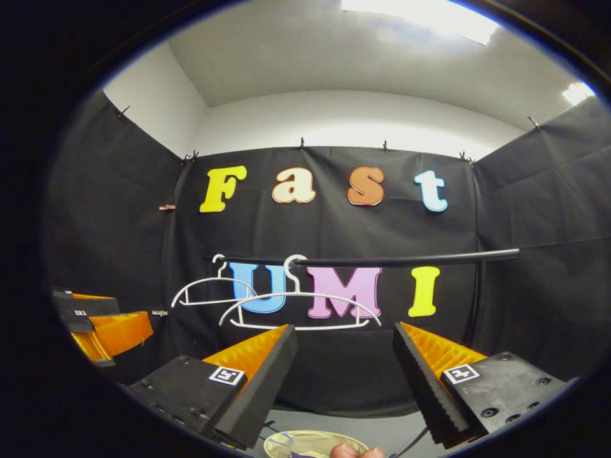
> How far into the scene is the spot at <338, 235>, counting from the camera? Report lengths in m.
1.011 m
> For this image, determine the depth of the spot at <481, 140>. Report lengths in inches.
49.6 in
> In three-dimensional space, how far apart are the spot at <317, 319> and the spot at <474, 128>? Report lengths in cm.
240.6 cm
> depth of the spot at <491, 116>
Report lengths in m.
1.321 m
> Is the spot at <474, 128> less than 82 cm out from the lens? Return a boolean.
false
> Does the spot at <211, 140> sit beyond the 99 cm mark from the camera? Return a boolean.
true
